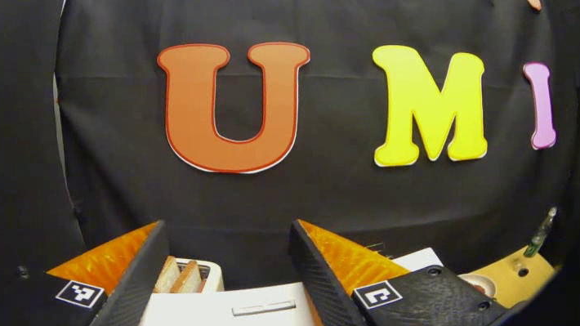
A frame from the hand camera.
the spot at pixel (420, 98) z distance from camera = 506 millimeters.
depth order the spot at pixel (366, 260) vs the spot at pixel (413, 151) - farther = The spot at pixel (413, 151).
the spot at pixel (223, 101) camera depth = 484 millimeters.
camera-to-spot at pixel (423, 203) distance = 557 millimeters.
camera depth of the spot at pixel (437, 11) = 447 millimeters.
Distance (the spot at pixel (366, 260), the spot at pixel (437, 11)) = 635 millimeters.
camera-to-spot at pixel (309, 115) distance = 500 millimeters.
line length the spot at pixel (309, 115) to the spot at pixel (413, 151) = 252 millimeters.
